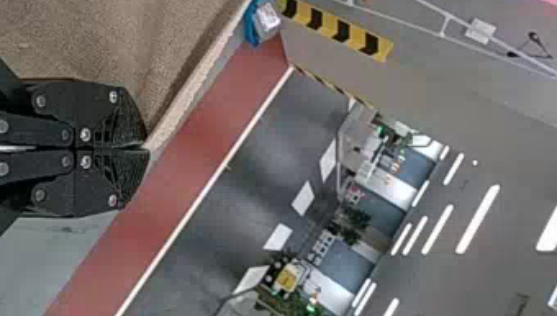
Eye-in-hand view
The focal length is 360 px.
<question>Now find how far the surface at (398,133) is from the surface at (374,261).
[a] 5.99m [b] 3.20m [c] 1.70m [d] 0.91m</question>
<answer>[a]</answer>
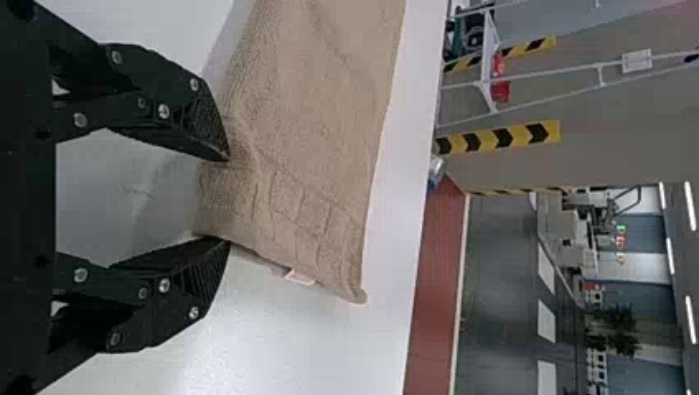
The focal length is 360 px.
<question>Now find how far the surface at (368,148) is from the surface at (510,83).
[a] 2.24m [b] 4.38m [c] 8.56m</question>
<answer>[a]</answer>
